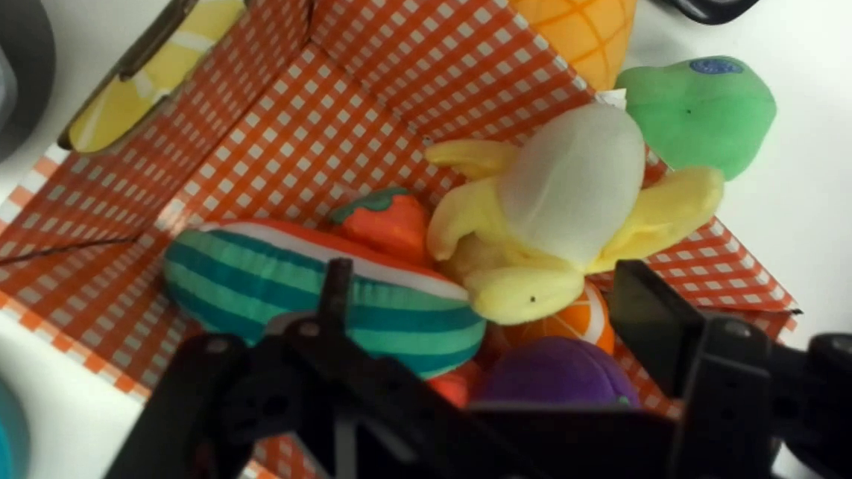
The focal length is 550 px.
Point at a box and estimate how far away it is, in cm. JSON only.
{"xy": [379, 59], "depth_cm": 24.6}
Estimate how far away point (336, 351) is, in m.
0.110
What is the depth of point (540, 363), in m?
0.210
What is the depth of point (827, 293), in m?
0.365
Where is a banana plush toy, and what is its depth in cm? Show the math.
Pixel: (551, 215)
Edge pixels: (427, 247), (719, 171)
Span in pixels = sqrt((719 - 427)**2 + (247 - 171)**2) = 302 px
Real span ~ 10.9 cm
Distance from the camera = focal length * real span / span in pixels = 550 * 10.9 / 302 = 19.9 cm
